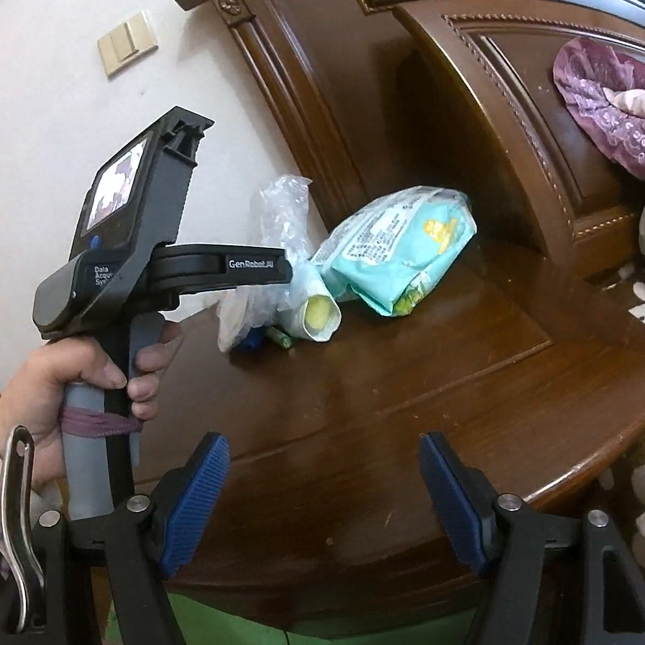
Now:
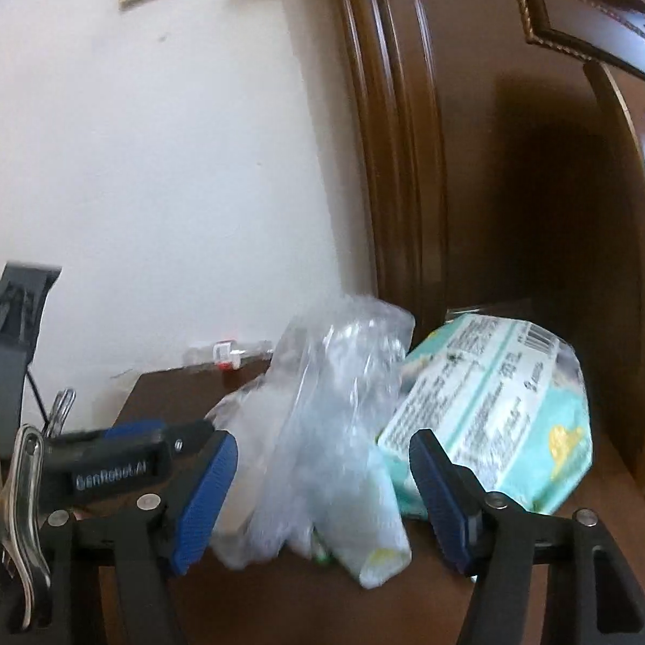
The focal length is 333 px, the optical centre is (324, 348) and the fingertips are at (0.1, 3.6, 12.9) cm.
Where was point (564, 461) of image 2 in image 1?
[447, 241]
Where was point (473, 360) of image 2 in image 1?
[370, 210]
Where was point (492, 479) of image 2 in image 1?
[382, 256]
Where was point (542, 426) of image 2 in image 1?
[417, 222]
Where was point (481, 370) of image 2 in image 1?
[373, 211]
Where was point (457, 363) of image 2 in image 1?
[359, 214]
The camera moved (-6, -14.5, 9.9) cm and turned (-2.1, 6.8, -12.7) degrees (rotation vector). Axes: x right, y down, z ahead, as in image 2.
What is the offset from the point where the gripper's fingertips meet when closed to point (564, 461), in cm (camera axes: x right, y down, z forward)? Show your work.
Same point in image 1: (447, 241)
Lens distortion: too large to triangulate
Depth ≈ 15.4 cm
Right of the camera ≈ 14.6 cm
Down from the camera ≈ 6.9 cm
From the fingertips = (right, down, depth) - fingertips = (14.6, 6.9, 15.4) - (0.1, 3.6, 12.9) = (14.5, 3.3, 2.5) cm
If I closed now, would that point be between the fingertips? no
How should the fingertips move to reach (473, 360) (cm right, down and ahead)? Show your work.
Same point in image 1: (370, 210)
Lens distortion: too large to triangulate
Depth ≈ 20.4 cm
Right of the camera ≈ 9.9 cm
Down from the camera ≈ 0.8 cm
From the fingertips = (right, down, depth) - fingertips = (9.9, 0.8, 20.4) - (0.1, 3.6, 12.9) = (9.8, -2.8, 7.5) cm
If I closed now, would that point be between the fingertips? no
